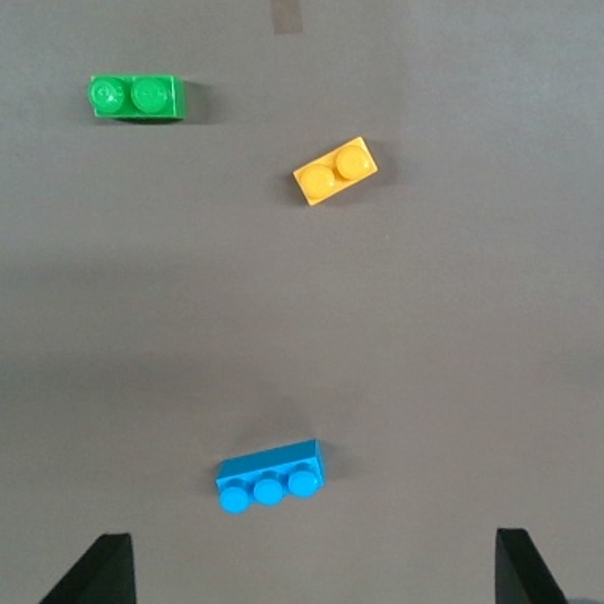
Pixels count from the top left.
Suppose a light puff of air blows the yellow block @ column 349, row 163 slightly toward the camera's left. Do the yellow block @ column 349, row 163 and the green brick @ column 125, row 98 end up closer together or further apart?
Closer together.
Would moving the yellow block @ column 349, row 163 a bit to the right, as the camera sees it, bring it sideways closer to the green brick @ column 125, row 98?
No.
